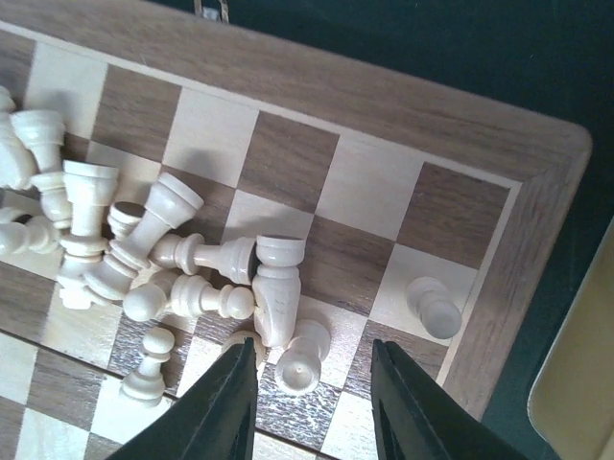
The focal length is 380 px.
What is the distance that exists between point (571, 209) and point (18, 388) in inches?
9.53

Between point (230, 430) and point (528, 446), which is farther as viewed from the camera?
point (528, 446)

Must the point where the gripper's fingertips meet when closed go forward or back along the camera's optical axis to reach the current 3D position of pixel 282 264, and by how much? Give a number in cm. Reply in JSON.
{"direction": "forward", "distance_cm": 3.0}

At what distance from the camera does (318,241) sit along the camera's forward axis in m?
0.137

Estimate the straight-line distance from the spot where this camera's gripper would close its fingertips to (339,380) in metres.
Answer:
0.052

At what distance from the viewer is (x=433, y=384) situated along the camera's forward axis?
0.221 ft

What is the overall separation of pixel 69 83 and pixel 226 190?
0.244ft

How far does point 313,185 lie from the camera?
0.136 meters

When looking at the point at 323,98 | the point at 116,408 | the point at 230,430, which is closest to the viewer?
the point at 230,430

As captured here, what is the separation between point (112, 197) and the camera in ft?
0.462

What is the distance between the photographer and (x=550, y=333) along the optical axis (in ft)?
0.507

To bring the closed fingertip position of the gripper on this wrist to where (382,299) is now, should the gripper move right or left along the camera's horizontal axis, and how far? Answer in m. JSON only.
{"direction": "right", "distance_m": 0.026}

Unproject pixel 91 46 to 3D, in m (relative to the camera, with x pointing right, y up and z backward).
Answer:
(-0.080, 0.070, -0.140)

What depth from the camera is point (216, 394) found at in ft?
0.213

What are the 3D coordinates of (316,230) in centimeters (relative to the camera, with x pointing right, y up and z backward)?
(0.5, 0.0, -13.7)

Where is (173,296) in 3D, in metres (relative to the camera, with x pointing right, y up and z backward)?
(-0.045, -0.023, -0.129)

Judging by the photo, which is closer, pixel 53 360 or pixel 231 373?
pixel 231 373

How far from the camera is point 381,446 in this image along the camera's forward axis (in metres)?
0.083

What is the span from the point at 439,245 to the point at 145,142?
11.5 centimetres

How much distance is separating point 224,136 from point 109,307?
0.271 feet

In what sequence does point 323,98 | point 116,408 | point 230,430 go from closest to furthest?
point 230,430
point 323,98
point 116,408

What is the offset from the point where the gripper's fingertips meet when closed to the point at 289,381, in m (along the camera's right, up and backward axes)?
(-0.007, -0.012, -0.017)

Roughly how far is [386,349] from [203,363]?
0.090 meters

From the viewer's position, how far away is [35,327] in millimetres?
155

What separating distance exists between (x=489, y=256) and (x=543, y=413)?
0.238 feet

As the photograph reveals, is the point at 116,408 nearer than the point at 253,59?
No

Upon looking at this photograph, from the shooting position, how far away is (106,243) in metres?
0.141
